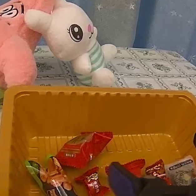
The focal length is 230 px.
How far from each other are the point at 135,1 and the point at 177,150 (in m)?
0.40

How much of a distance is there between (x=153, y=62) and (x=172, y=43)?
194mm

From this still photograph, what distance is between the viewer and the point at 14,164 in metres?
0.20

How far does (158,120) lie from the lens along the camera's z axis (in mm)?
338

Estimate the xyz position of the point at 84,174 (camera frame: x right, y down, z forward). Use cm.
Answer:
(-1.4, 8.5, 25.2)

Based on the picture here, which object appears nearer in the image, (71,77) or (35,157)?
(35,157)

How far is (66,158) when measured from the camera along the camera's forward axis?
0.831ft

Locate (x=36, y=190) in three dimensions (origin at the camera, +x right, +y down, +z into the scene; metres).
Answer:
(-0.065, 0.102, 0.235)

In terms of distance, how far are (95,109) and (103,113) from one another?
1.2cm

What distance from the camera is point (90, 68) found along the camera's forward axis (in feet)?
1.28

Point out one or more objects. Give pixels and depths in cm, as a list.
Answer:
- white striped bunny plush (75,35): 35.7 cm
- ribbed yellow plastic tray (91,111): 30.3 cm

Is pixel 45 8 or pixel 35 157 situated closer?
pixel 35 157

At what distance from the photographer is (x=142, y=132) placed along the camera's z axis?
1.121 ft

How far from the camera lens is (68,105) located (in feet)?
0.95

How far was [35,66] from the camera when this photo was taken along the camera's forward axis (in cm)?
29.7

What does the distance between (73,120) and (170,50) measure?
0.50 meters

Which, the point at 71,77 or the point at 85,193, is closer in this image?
the point at 85,193

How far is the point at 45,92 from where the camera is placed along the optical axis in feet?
0.91
